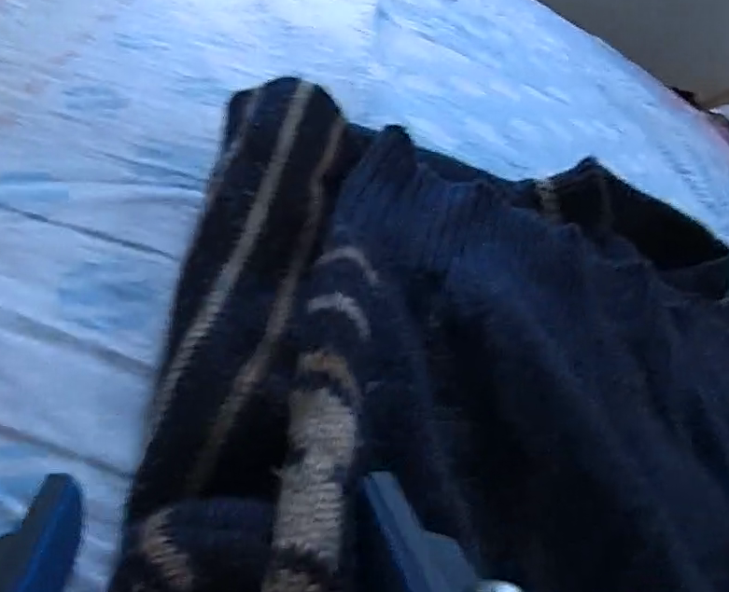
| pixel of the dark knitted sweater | (530, 376) |
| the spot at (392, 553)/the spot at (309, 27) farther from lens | the spot at (309, 27) |
